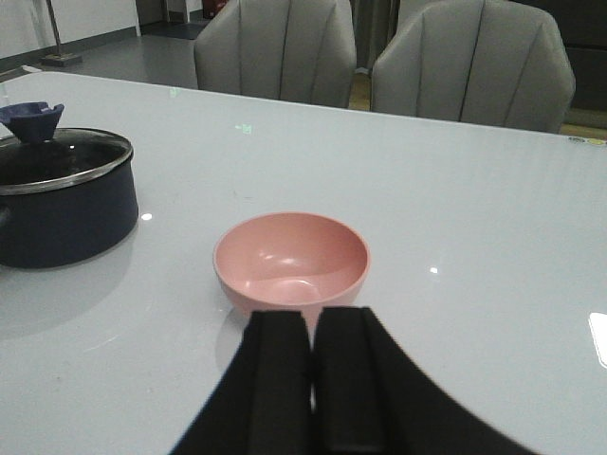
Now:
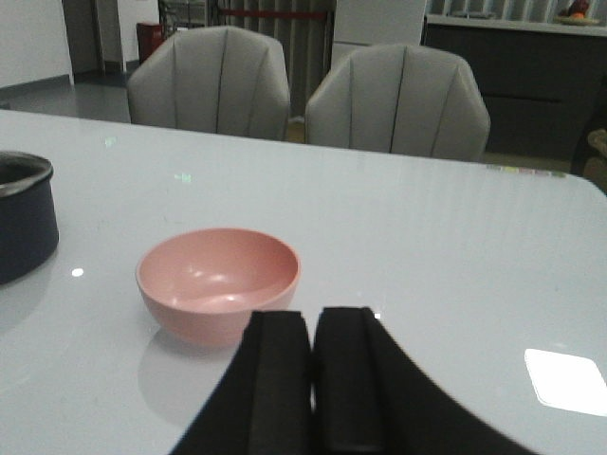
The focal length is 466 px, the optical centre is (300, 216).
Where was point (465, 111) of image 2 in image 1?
[547, 72]
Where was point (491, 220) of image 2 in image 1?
[571, 202]
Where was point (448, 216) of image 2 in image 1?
[523, 197]
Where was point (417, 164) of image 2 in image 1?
[492, 135]
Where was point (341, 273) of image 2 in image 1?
[408, 258]
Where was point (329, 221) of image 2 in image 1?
[396, 200]
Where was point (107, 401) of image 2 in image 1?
[188, 377]
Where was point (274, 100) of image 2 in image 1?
[340, 60]
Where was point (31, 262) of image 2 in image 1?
[116, 237]
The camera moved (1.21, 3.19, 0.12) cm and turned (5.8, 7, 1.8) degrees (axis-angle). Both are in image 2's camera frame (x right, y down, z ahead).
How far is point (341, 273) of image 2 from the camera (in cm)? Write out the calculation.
Match in image 1: (408, 258)
Lens distortion: small
Corrected for the turn = (408, 258) rotated by (-5.8, -7, -1.8) degrees = (352, 302)
Parallax in y = 302 − 273 = 29 px
Pixels from centre = 302 − 216 = 86 px
Depth = (focal length × move down − pixels from centre × move ahead) / parallax = (466 × 3.19 − 86 × 0.12) / 29 = (1486.54 − 10.32) / 29 = 1476.22 / 29 = 50.9 cm
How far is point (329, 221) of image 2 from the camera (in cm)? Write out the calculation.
Match in image 1: (396, 200)
Lens distortion: small
Corrected for the turn = (396, 200) rotated by (-5.8, -7, -1.8) degrees = (338, 245)
Parallax in y = 245 − 221 = 24 px
Pixels from centre = 245 − 216 = 29 px
Depth = (focal length × move down − pixels from centre × move ahead) / parallax = (466 × 3.19 − 29 × 0.12) / 24 = (1486.54 − 3.48) / 24 = 1483.06 / 24 = 61.8 cm
